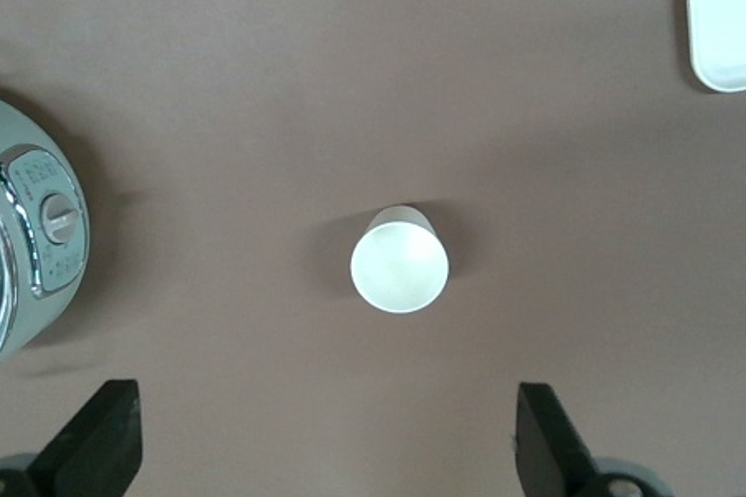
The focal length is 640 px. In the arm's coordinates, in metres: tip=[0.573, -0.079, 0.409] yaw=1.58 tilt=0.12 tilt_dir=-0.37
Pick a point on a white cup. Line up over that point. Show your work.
White cup: pixel (398, 258)
Going straight down, the gripper lands at: (377, 151)
Error right in the image ≈ 0.017 m
Error up in the image ≈ -0.071 m
Image right, in the arm's axes = (cos(yaw), sin(yaw)) = (cos(1.58), sin(1.58)) = (-0.009, 1.000)
Image up, in the arm's axes = (-sin(yaw), cos(yaw)) = (-1.000, -0.009)
Move = error right × image right + error up × image up = 0.017 × (-0.009, 1.000) + (-0.071) × (-1.000, -0.009) = (0.071, 0.018) m
New position = tip + move = (0.573, -0.079) + (0.071, 0.018) = (0.644, -0.061) m
Distance to move = √(0.071² + 0.018²) = 0.073 m
Lined up before the move (within 0.02 m)? 0.073 ≥ 0.02, so no
